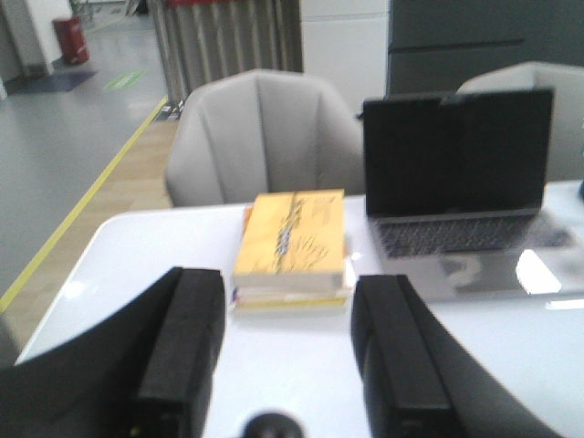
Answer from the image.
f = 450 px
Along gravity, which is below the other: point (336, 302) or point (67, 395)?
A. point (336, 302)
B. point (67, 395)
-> A
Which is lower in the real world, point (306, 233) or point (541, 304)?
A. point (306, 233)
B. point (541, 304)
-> B
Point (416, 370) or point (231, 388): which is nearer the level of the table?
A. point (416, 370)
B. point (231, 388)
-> B
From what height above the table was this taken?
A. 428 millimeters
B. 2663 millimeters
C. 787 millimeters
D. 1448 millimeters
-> A
